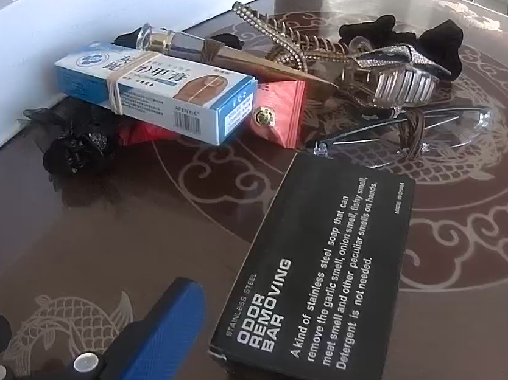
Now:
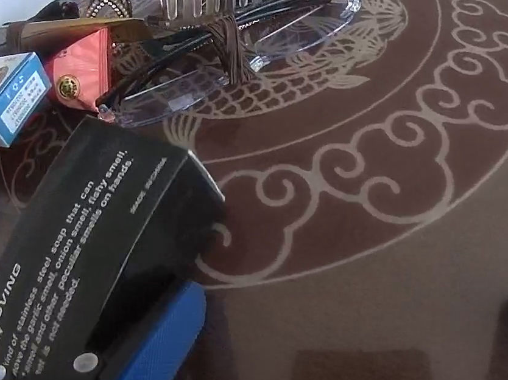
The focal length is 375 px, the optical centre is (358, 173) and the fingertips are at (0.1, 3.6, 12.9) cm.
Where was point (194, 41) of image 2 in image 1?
[395, 120]
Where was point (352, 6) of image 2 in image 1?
[483, 123]
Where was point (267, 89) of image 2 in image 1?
[428, 168]
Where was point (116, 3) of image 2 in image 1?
[301, 62]
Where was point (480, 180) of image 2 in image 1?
out of view
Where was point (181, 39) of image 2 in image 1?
[375, 114]
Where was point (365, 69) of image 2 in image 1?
[491, 169]
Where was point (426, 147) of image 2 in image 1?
out of view
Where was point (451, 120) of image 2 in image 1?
out of view
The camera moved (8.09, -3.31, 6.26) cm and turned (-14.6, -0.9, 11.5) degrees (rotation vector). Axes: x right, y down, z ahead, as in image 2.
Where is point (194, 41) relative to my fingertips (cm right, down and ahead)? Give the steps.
Match in image 1: (395, 120)
Lens distortion: too large to triangulate
Estimated depth ≈ 14.6 cm
Right of the camera ≈ -7.2 cm
Down from the camera ≈ -5.8 cm
From the fingertips = (right, down, depth) - fingertips = (-7.2, -5.8, 14.6) - (0.1, 3.6, 12.9) = (-7.3, -9.4, 1.7) cm
Would the fingertips close on that exact spot? no
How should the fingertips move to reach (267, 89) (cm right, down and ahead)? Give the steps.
Match in image 1: (428, 168)
Lens distortion: small
Corrected for the turn = (428, 168) rotated by (14.6, 0.9, -11.5) degrees = (425, 55)
Parallax in x = 425 - 267 = 158 px
Pixels from centre = 425 - 358 = 67 px
Depth = (focal length · move right - pixels from centre · move ahead) / parallax = (375 · 8.09 - 67 · 6.26) / 158 = (3033.75 - 419.42) / 158 = 2614.33 / 158 = 16.5 cm
Right of the camera ≈ -4.2 cm
Down from the camera ≈ -3.9 cm
From the fingertips = (right, down, depth) - fingertips = (-4.2, -3.9, 16.5) - (0.1, 3.6, 12.9) = (-4.3, -7.5, 3.6) cm
Would the fingertips close on that exact spot? no
